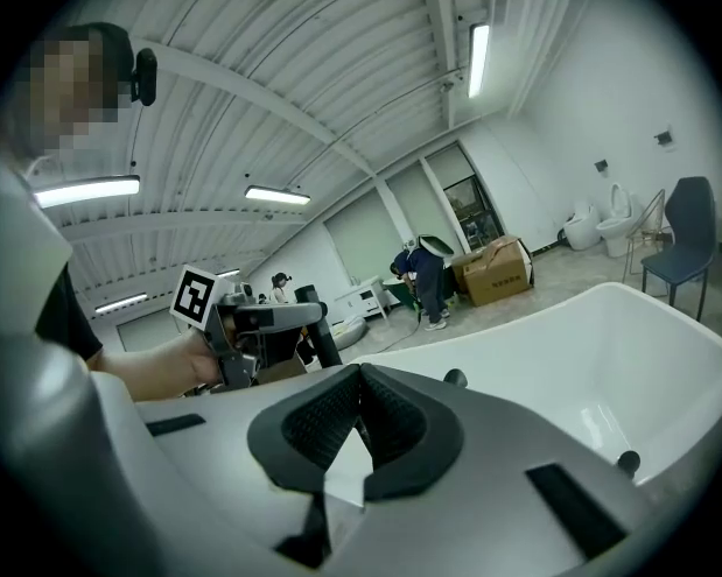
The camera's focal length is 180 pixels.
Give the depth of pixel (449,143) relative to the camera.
around 251 centimetres
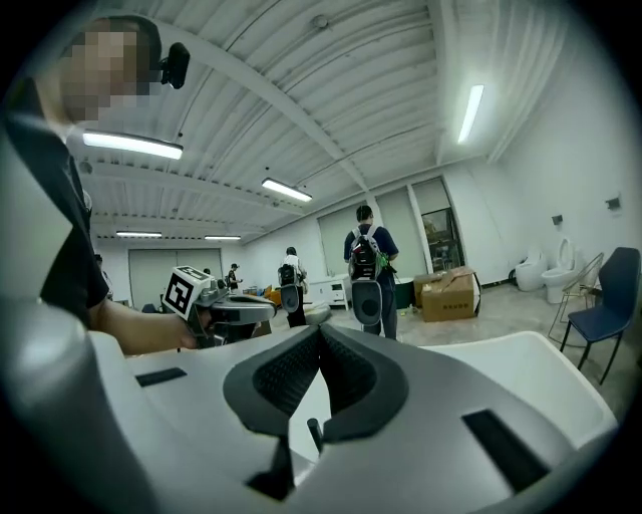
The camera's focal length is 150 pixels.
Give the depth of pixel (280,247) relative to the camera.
around 521 centimetres
